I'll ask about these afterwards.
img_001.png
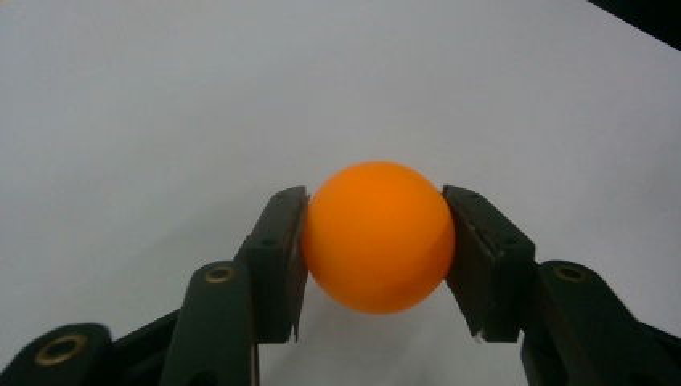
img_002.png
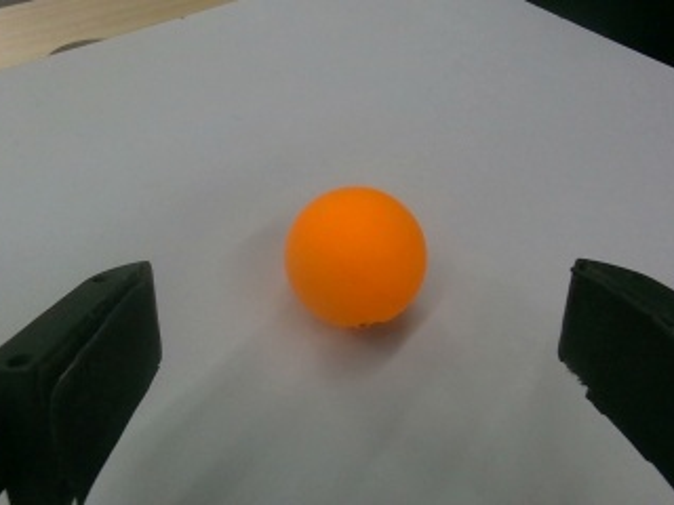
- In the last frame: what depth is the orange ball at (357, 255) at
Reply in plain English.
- Around 117 millimeters.
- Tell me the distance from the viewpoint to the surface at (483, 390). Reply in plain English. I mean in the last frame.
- 135 millimeters or so.
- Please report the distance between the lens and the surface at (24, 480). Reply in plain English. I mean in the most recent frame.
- It's roughly 59 millimeters from the lens.
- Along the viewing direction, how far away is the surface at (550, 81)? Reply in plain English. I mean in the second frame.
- It's 253 millimeters away.
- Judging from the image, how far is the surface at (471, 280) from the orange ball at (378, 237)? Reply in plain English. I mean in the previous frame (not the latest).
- roughly 24 millimeters
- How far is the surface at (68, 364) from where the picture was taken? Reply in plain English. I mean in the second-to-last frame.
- 49 millimeters.
